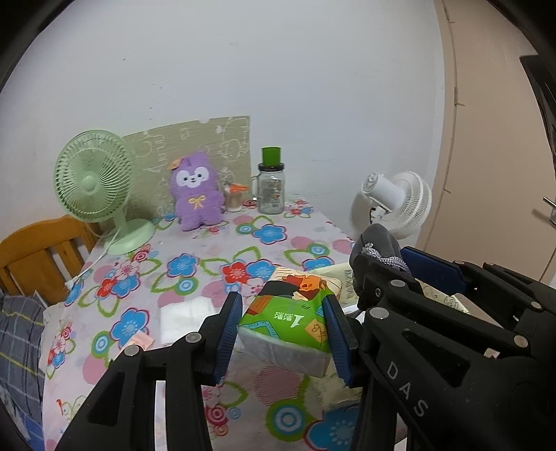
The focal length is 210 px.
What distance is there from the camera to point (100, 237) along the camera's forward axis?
0.51 meters

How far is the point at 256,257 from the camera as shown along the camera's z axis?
441mm

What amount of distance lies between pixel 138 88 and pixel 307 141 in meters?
0.58

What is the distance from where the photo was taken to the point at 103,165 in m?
0.30

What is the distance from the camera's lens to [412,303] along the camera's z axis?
0.219ft

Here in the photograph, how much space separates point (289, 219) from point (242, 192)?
0.642 ft

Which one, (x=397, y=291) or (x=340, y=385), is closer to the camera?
(x=397, y=291)

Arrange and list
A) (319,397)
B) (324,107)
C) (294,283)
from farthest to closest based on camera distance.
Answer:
(324,107) → (319,397) → (294,283)

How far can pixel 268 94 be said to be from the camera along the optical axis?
1.786ft

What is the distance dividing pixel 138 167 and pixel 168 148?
0.11 meters

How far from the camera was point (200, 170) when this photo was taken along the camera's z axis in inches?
21.03

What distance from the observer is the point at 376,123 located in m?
0.71

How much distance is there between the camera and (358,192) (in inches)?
34.10

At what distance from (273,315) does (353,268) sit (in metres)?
0.06

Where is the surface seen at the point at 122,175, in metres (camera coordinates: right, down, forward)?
(-0.338, -0.145, 0.350)

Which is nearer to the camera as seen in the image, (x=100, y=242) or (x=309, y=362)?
(x=309, y=362)

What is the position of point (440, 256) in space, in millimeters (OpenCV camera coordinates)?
(956, 83, 1020)

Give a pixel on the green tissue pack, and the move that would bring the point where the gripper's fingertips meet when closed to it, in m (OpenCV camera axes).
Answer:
(295, 312), offset (0.009, 0.003, -0.019)
